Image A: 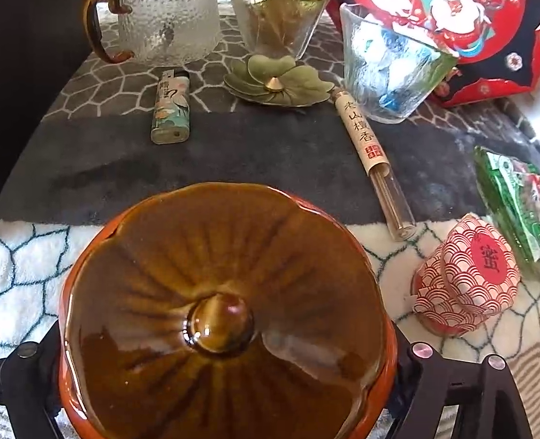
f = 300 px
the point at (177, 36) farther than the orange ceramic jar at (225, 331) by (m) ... 0.151
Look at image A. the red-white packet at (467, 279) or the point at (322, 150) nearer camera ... red-white packet at (467, 279)
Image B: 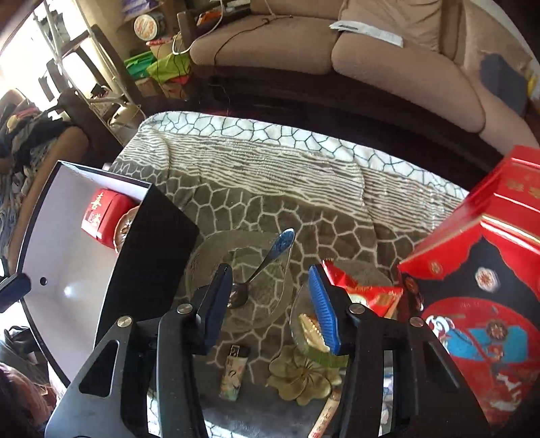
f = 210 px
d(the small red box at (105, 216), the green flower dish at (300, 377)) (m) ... 0.319
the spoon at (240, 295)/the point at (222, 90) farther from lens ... point at (222, 90)
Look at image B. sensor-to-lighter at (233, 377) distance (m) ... 0.200
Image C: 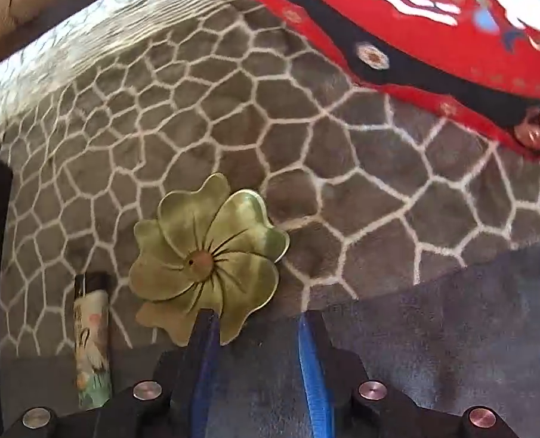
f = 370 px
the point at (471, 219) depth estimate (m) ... 0.163
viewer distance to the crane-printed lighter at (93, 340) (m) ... 0.186
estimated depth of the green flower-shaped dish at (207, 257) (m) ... 0.186
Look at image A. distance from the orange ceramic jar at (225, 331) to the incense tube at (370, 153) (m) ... 0.143
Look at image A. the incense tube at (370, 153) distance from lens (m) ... 0.168
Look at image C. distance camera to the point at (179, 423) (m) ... 0.070
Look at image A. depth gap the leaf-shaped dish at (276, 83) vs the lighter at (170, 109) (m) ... 0.042
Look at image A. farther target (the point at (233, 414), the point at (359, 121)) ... point at (359, 121)
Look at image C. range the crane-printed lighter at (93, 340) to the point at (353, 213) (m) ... 0.158
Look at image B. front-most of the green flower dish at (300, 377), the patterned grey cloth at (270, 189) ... green flower dish
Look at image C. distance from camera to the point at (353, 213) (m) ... 0.181
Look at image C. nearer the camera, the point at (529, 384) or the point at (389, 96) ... point at (529, 384)
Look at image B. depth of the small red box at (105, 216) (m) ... 0.219
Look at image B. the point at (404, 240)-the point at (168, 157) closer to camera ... point at (404, 240)
